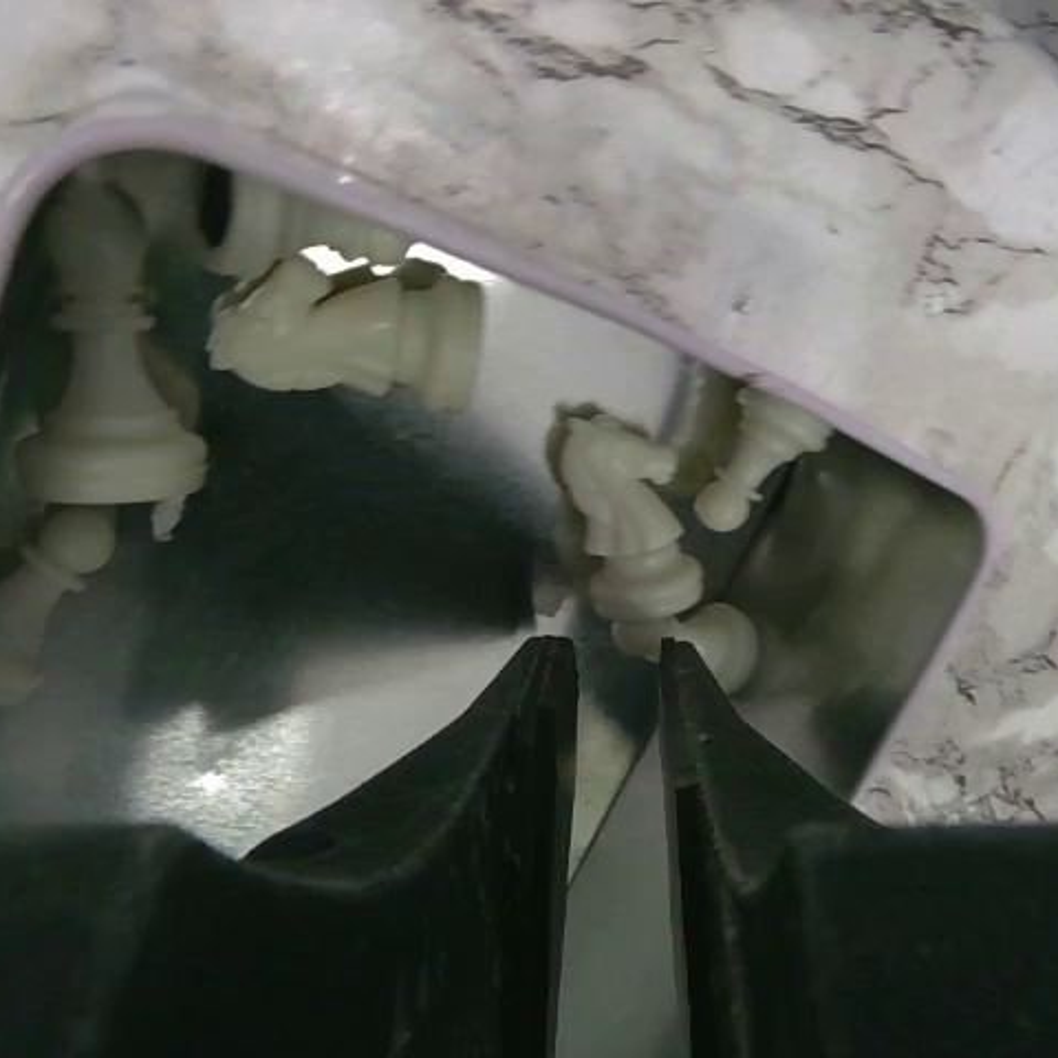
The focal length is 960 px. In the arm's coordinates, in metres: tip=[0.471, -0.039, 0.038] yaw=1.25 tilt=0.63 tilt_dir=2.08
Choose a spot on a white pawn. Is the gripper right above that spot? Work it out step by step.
White pawn: at (783, 430)
Spot straight below the gripper: (607, 647)
Error right in the image ≈ 0.028 m
Error up in the image ≈ 0.032 m
Image right, in the arm's axes = (cos(yaw), sin(yaw)) = (cos(1.25), sin(1.25)) = (0.315, 0.949)
Image up, in the arm's axes = (-sin(yaw), cos(yaw)) = (-0.949, 0.315)
Move = error right × image right + error up × image up = 0.028 × (0.315, 0.949) + 0.032 × (-0.949, 0.315) = (-0.022, 0.037) m
Target = tip + move = (0.471, -0.039) + (-0.022, 0.037) = (0.449, -0.002) m
Length of the move = √((-0.022)² + 0.037²) = 0.043 m
Lined up (within 0.02 m)? 0.043 ≥ 0.02, so no
